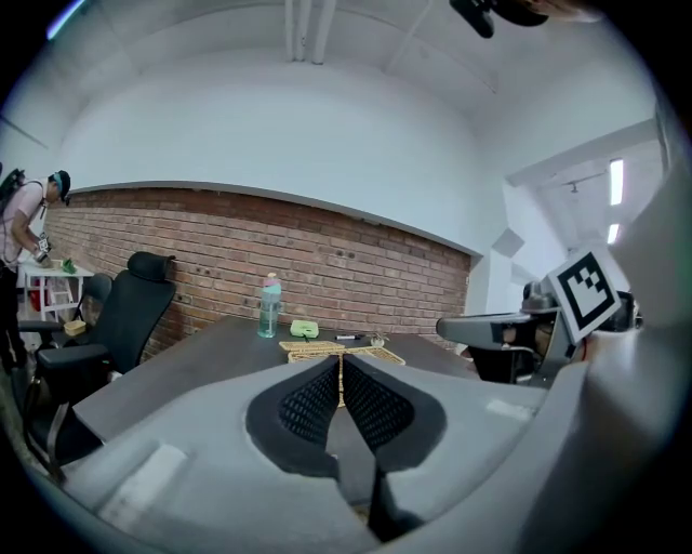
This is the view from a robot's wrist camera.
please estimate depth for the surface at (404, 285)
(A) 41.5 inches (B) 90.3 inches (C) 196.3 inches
A

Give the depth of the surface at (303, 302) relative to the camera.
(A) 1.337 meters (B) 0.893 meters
B

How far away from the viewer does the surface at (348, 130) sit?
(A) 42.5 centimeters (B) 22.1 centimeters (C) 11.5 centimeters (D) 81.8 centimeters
D

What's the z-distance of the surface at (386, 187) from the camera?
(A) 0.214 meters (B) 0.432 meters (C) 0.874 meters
C

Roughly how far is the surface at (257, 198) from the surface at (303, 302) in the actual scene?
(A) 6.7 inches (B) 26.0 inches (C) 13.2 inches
B

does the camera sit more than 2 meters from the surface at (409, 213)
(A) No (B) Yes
A

